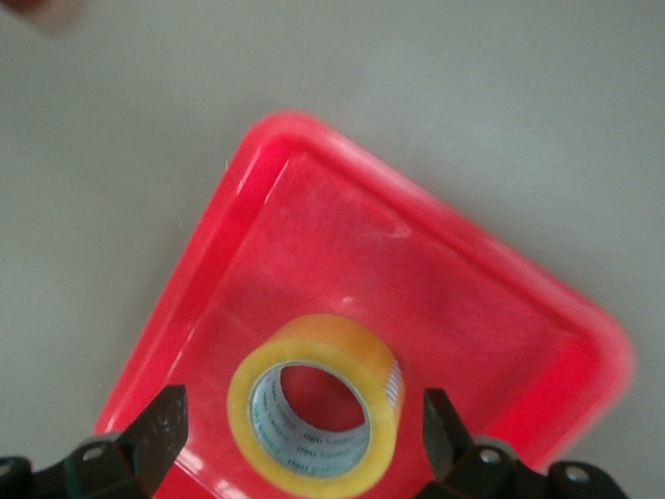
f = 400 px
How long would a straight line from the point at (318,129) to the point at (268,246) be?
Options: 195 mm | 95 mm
95 mm
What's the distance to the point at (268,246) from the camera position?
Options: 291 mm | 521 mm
291 mm
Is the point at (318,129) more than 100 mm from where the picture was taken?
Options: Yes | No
Yes
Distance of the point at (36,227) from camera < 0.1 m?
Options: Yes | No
No
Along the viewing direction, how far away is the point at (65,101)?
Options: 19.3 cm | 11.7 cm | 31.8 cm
31.8 cm
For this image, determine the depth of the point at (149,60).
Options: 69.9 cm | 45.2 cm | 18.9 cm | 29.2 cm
29.2 cm
